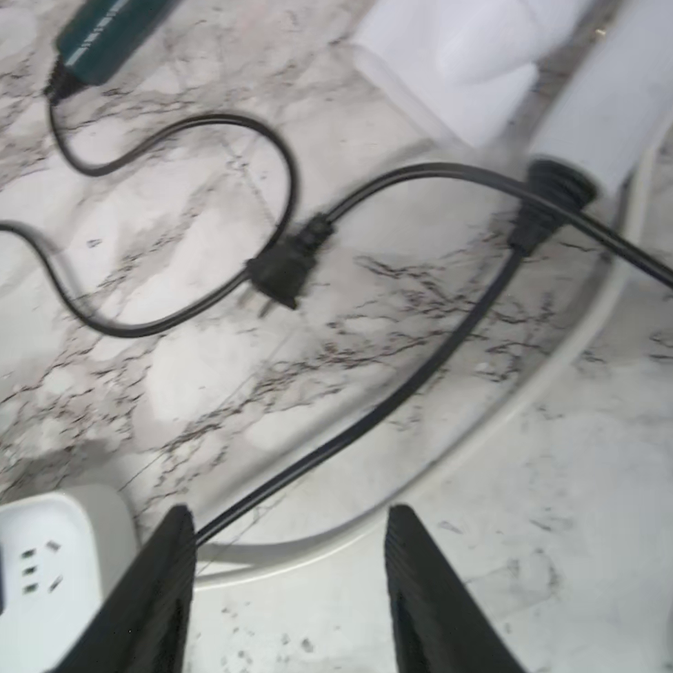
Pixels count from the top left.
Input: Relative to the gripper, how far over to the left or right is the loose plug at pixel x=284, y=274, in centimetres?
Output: left by 0.5 cm
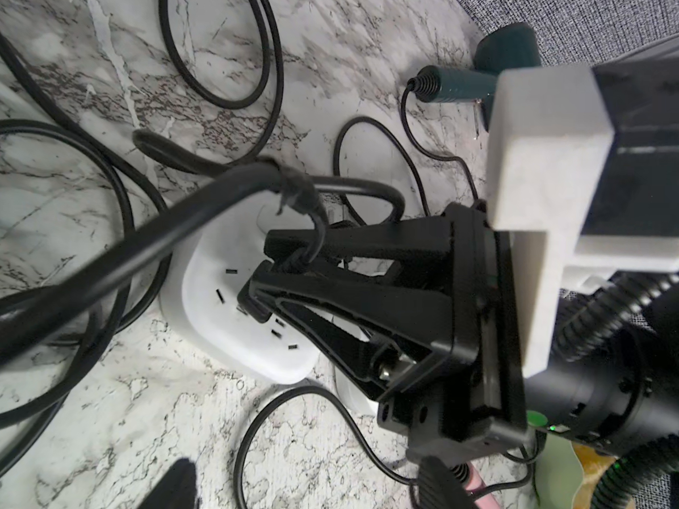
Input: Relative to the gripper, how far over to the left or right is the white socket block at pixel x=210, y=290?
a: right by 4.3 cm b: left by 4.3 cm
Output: b
